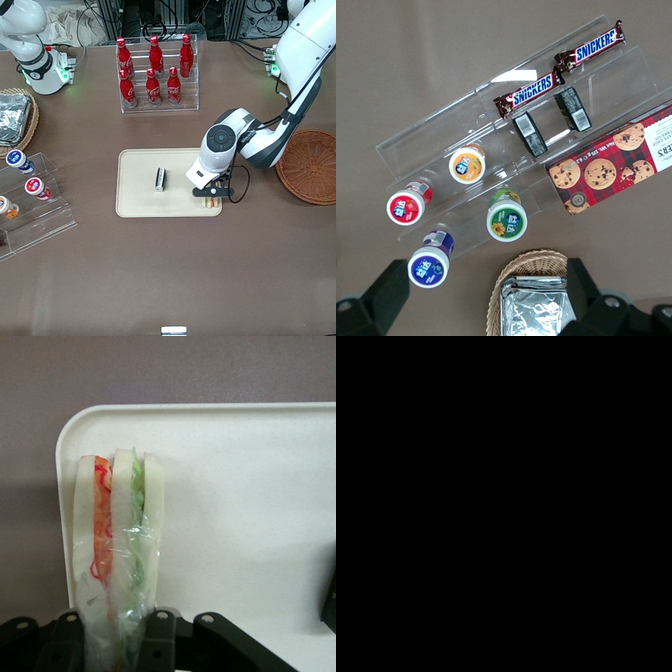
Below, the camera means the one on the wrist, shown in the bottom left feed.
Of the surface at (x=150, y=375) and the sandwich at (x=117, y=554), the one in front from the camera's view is the sandwich at (x=117, y=554).
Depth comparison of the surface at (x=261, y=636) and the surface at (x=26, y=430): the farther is the surface at (x=261, y=636).
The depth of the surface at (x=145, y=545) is 5 inches.
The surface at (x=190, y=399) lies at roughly 8 inches from the camera.
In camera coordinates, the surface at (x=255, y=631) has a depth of 9 inches.
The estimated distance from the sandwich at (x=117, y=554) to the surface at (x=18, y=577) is 5 inches.
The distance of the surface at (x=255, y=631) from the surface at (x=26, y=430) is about 9 inches.
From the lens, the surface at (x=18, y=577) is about 8 inches away.
